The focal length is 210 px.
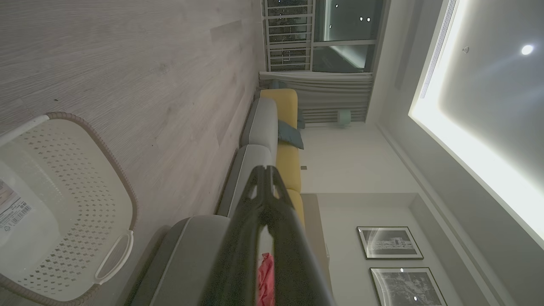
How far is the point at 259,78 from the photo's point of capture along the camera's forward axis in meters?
4.028

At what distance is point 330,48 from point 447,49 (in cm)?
204.6

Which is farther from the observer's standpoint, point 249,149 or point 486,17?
point 486,17

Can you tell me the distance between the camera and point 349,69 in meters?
4.638

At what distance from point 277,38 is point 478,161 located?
12.332ft

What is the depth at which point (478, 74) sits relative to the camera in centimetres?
263.2

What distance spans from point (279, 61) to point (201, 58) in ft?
10.975

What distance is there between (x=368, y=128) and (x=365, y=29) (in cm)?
203.9

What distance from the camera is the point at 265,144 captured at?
2143mm

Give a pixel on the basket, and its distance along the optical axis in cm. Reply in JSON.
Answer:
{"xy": [55, 212], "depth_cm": 41.7}

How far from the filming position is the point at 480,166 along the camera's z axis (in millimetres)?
2438

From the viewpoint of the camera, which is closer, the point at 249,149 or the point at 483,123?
the point at 249,149

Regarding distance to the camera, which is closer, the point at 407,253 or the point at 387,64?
the point at 407,253

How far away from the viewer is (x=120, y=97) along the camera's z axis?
628 millimetres

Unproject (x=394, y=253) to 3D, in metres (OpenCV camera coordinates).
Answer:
(1.552, 1.344, 2.518)

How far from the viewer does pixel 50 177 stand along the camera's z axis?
1.325 feet

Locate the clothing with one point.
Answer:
(265, 281)

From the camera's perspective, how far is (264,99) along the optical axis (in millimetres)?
3084

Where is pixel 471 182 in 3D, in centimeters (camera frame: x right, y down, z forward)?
(254.2, 45.7, 248.5)
